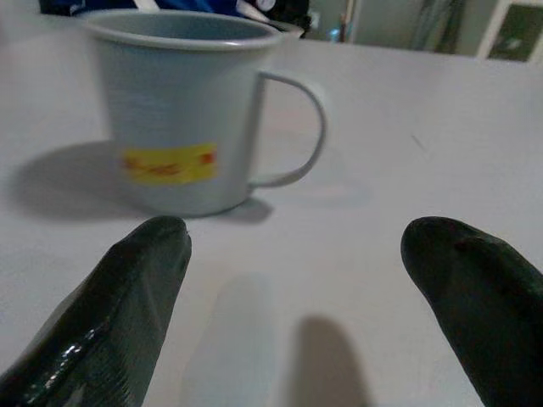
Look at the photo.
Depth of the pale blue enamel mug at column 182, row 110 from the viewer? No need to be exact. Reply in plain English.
Measured from the camera, the pale blue enamel mug at column 182, row 110 is 130 mm away.
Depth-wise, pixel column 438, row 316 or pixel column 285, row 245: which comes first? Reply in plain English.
Depth-wise, of pixel column 438, row 316 and pixel column 285, row 245, the nearer is pixel column 438, row 316.
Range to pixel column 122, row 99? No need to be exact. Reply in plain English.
The distance from the camera to pixel column 122, row 99 is 129 mm.
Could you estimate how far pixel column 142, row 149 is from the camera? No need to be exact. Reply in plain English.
From the lens, pixel column 142, row 149 is about 138 mm away.
